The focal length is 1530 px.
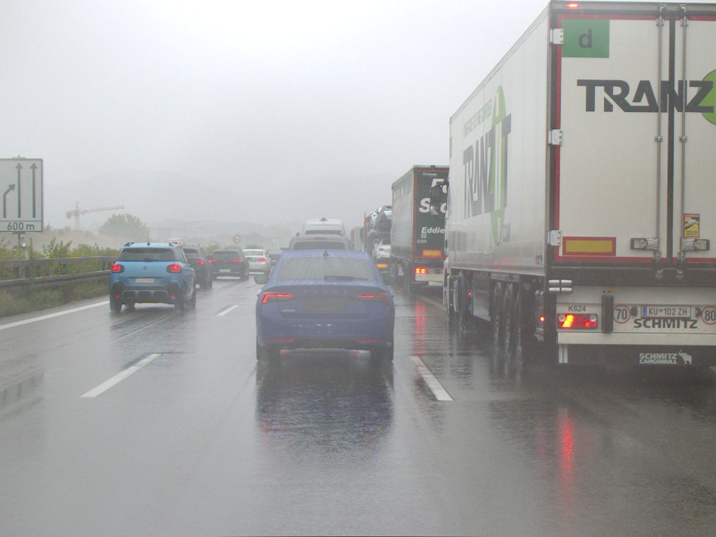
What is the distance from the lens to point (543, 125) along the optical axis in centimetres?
1590

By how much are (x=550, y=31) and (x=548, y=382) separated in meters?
3.62

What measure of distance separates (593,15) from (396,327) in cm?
467

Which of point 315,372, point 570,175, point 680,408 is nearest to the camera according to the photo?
point 570,175

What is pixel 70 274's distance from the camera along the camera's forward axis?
137ft

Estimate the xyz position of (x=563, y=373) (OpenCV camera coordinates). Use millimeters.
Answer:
(2130, 1079, 15915)

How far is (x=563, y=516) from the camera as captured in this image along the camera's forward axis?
15925mm

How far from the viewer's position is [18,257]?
1448 inches

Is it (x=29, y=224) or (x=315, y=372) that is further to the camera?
(x=29, y=224)

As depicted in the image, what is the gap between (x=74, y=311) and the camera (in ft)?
112

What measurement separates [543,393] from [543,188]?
2.12m

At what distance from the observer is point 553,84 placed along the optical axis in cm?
1585

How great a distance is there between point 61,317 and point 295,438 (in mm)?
24447

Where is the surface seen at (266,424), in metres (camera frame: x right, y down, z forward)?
(-1.11, 1.86, 18.41)

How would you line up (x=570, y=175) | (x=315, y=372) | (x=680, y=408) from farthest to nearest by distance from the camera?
(x=680, y=408)
(x=315, y=372)
(x=570, y=175)

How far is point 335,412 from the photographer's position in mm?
18440

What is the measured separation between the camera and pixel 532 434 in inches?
628

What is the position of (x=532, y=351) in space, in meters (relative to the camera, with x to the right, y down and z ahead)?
(1.81, 0.85, 15.87)

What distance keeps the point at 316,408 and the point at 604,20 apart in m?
5.84

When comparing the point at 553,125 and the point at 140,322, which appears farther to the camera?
the point at 140,322

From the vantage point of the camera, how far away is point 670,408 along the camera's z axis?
4010 cm

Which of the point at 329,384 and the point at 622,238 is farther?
the point at 329,384

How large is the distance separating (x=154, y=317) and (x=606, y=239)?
19.9m
